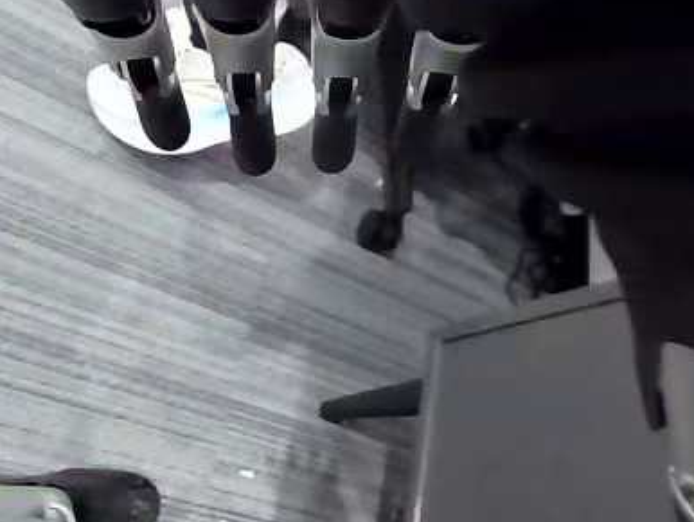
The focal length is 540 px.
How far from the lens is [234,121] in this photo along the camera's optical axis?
17.7 centimetres

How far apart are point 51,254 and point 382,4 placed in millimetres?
558

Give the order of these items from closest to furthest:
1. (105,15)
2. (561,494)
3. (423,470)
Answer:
(105,15)
(561,494)
(423,470)

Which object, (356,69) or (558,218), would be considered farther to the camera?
(558,218)

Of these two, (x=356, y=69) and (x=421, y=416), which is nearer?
(x=356, y=69)

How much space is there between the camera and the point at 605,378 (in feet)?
1.15

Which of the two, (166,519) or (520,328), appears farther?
(166,519)

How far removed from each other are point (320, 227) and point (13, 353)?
37.9 cm

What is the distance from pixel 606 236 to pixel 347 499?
0.69 metres

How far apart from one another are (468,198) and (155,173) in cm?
51.5

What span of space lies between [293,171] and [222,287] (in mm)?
193

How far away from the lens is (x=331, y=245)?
2.459ft

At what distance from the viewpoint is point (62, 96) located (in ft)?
2.01

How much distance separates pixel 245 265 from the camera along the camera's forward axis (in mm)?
676

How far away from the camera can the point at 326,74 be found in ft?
0.51

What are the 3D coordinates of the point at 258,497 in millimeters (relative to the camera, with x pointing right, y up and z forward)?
(-100, -265, 625)

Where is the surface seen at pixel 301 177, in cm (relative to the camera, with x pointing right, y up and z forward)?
(-6.4, 11.6, 74.8)

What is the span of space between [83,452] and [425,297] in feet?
1.58

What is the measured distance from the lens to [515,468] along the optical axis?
0.39 metres

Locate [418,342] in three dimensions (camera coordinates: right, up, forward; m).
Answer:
(0.102, -0.119, 0.791)

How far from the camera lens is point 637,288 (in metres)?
0.06

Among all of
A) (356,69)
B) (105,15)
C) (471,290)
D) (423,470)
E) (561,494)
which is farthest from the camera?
(471,290)

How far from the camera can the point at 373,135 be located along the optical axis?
32.92 inches
